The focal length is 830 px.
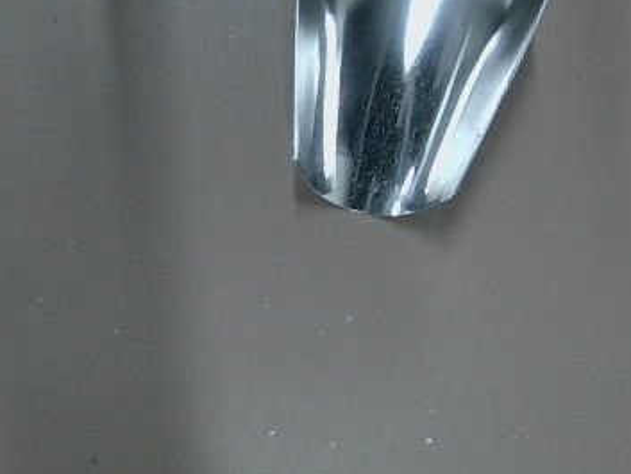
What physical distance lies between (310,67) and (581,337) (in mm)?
162

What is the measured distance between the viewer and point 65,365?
1.153ft

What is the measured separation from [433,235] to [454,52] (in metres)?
0.075

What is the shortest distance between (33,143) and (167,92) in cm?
6.3

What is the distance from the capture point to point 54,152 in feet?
1.164

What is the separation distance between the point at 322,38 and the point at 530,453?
19.5 cm

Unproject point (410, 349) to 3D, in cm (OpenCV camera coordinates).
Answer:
(4.1, 4.9, 35.7)

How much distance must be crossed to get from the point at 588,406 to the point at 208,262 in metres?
0.174

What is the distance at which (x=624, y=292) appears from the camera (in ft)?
1.187

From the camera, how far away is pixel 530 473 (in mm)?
357

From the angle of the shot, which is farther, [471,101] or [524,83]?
[524,83]

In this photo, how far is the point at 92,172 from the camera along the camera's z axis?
35.5 centimetres

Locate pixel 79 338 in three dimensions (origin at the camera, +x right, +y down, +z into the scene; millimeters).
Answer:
(-103, 44, 352)

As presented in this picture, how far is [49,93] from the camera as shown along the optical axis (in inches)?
14.00

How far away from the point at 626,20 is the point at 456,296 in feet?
0.444

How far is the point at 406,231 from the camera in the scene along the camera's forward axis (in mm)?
359

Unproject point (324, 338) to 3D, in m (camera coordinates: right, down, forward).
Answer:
(0.004, 0.044, 0.356)

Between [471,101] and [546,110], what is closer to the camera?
[471,101]

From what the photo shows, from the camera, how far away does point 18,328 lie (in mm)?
351

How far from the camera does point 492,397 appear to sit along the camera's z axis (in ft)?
1.174
